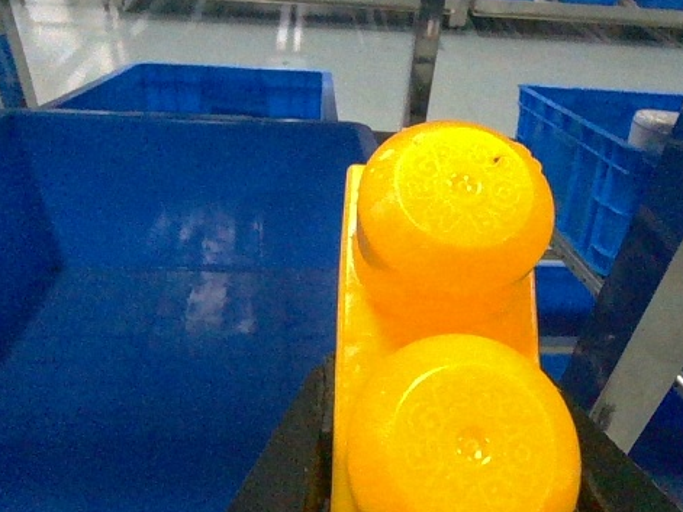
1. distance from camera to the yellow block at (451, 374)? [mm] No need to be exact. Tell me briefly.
65 mm or so.
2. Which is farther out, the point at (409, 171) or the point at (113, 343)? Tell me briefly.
Looks like the point at (113, 343).
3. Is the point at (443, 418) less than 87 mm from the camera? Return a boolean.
True
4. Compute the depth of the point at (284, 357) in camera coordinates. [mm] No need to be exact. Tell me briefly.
That's 523 mm.
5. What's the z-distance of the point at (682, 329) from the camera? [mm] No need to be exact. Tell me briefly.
Approximately 263 mm.
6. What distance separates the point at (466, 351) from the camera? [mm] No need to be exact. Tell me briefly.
About 66 mm from the camera.
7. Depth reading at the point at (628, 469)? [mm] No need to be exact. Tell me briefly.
Roughly 68 mm from the viewpoint.
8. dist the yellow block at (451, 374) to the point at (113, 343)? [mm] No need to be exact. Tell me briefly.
518 mm or so.
